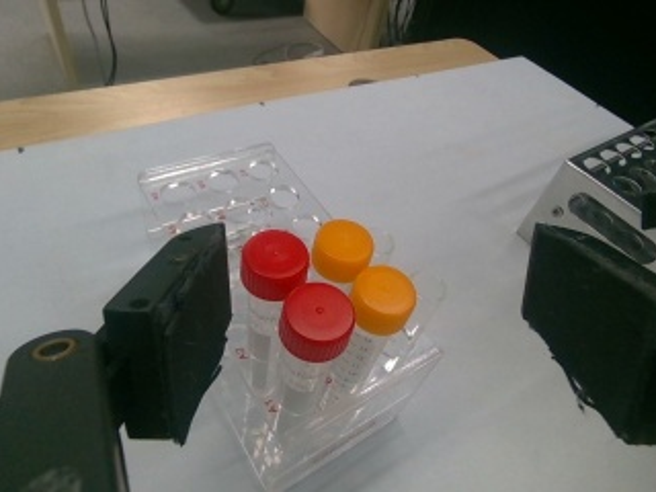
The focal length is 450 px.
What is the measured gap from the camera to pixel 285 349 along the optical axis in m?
0.126

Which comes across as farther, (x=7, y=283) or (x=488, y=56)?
(x=488, y=56)

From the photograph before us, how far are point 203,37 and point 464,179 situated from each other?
190.0cm

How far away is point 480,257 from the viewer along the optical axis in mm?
330

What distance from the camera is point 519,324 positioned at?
0.964ft

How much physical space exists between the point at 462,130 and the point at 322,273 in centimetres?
35.1

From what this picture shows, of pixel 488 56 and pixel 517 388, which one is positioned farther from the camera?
pixel 488 56

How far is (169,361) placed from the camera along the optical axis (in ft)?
0.232

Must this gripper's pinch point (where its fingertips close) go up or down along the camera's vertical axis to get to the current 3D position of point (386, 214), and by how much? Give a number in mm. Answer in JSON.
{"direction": "up", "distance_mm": 31}

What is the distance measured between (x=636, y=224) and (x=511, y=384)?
0.131 metres

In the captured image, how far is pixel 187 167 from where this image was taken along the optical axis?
0.238m

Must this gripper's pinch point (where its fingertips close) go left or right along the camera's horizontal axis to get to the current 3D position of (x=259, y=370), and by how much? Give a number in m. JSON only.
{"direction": "left", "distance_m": 0.037}

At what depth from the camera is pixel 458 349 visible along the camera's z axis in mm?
273

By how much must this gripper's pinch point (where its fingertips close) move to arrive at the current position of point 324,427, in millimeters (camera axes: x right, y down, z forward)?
(-12, 58, 45)

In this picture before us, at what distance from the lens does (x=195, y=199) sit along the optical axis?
224 mm

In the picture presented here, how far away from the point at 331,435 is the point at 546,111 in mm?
470

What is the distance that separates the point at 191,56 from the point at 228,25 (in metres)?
0.373

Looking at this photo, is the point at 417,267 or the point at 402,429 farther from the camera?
the point at 417,267

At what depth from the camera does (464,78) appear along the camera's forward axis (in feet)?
1.734

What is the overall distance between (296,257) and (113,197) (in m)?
0.227

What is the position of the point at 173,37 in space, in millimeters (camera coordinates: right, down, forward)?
(-667, -897, 1903)

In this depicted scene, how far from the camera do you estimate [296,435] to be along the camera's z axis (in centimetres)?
15.3

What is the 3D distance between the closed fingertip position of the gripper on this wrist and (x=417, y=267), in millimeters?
207

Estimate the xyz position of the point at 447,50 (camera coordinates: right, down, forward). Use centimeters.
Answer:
(17.0, -27.9, 62.7)

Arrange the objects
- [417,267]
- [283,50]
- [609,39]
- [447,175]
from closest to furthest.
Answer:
[417,267], [447,175], [609,39], [283,50]

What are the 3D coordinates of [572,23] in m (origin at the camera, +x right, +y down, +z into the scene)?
(0.549, -0.499, 0.983)

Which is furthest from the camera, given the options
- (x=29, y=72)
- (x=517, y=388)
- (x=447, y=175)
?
(x=29, y=72)
